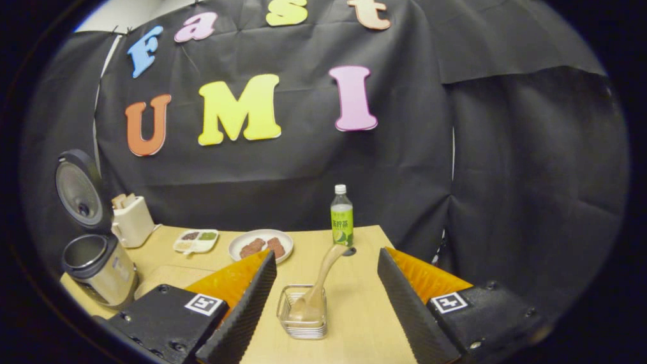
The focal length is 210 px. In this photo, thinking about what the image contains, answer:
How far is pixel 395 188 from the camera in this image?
81.7 centimetres

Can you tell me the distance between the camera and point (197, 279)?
40.4 centimetres

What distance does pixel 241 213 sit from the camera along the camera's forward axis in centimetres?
77.7

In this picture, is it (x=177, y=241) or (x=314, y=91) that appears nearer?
(x=177, y=241)

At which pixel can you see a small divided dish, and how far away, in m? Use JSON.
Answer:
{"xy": [196, 241], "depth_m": 0.581}

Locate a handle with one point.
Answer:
(117, 229)

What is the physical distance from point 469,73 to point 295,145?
2.608ft

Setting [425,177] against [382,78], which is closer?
[382,78]

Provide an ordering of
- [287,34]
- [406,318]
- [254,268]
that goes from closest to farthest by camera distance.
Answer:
[406,318] < [254,268] < [287,34]

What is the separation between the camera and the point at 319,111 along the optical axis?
734mm

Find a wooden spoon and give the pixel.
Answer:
[323, 276]

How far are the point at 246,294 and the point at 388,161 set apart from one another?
78.2cm

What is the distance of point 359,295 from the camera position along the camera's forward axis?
37.3 centimetres

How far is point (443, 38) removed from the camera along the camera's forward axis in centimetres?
59.5

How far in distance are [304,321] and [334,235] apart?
0.341 m

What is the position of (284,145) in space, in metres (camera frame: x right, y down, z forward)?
(-0.148, -0.156, 0.752)

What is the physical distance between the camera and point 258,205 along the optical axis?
0.779 meters

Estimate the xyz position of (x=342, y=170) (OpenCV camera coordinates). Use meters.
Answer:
(0.075, -0.051, 0.784)

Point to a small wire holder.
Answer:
(303, 315)

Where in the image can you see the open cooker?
(99, 267)

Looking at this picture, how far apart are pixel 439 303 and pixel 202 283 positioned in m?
0.120

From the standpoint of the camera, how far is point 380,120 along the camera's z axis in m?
0.755

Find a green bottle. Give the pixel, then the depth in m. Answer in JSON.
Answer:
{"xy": [342, 218], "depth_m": 0.532}
